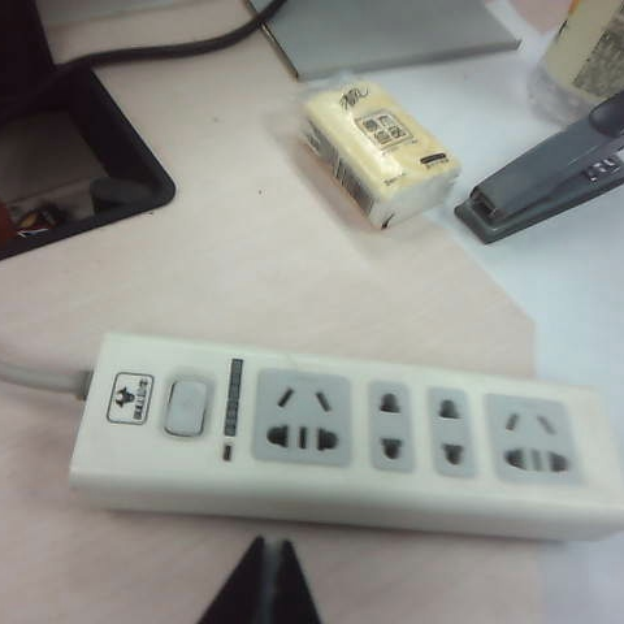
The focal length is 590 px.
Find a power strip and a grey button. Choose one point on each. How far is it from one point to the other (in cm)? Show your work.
Power strip: pixel (195, 428), depth ≈ 19.8 cm
Grey button: pixel (186, 402), depth ≈ 20.2 cm
Gap across the image ≈ 0.9 cm
Depth gap = 20.2 - 19.8 = 0.4 cm
Distance = √(gap across the image² + depth gap²) = √(0.9² + 0.4²) = 1.0 cm
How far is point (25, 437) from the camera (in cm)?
21.8
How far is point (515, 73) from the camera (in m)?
0.42
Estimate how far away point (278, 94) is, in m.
0.35
